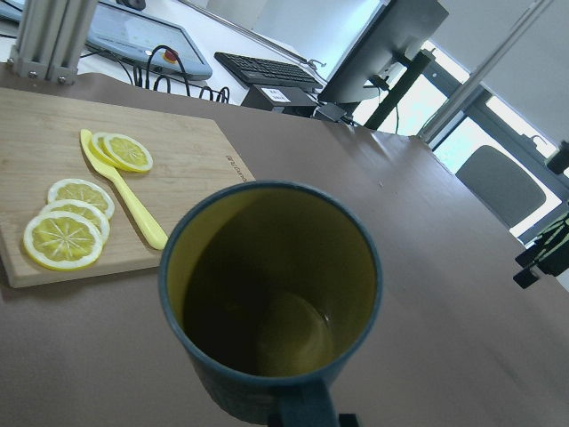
* **farther item, the spot at pixel (94, 140) vs the spot at pixel (364, 129):** The spot at pixel (364, 129)
* **distance from camera to the spot at pixel (520, 400):** 62 centimeters
* **straight-line distance the spot at pixel (520, 400) to the spot at pixel (194, 55):** 97 centimeters
* **the spot at pixel (400, 14) to the spot at pixel (134, 16) straight line:** 62 centimeters
* **the spot at pixel (134, 16) distance from viewpoint:** 99 centimeters
* **camera depth of the spot at pixel (194, 55):** 102 centimeters
